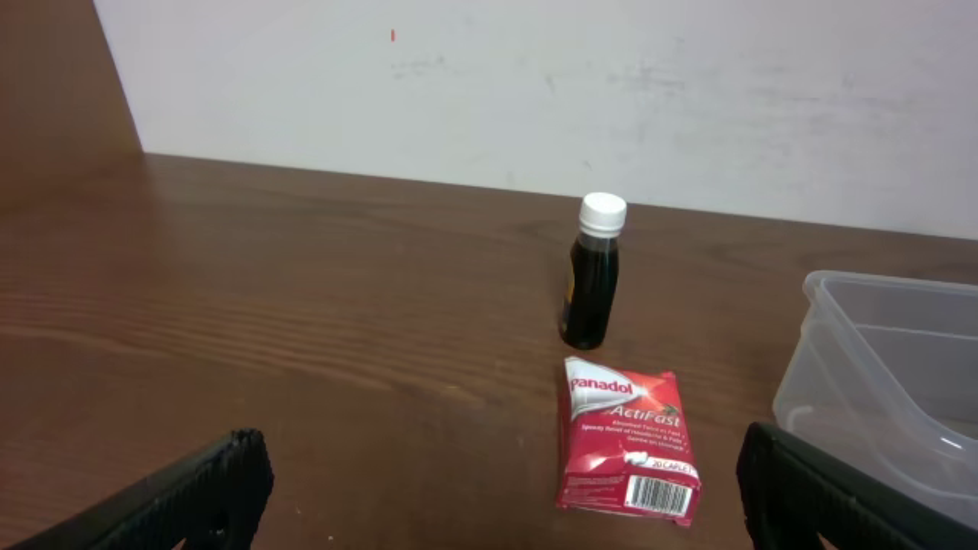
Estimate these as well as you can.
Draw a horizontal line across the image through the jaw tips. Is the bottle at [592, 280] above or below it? In the image, the bottle at [592, 280] is above the jaw tips.
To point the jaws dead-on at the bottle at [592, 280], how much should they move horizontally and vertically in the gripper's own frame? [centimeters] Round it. The sideways and vertical offset from the gripper's axis to the bottle at [592, 280] is 7 cm to the right and 8 cm down.
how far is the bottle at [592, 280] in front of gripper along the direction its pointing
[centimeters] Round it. 23 cm along the approach axis.
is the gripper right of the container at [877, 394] no
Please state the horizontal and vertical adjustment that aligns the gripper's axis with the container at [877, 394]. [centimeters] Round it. In the tool frame, pointing the fingers straight at the container at [877, 394] calls for a shift of 18 cm to the right and 7 cm down.
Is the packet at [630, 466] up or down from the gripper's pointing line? In gripper coordinates, pointing straight at the packet at [630, 466] requires the gripper to move down.
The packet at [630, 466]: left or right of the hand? The answer is right.
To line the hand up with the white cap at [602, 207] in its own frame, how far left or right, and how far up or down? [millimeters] Move the gripper 71 mm to the right and 28 mm down.
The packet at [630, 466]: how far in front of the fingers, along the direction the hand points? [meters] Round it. 0.11 m ahead.
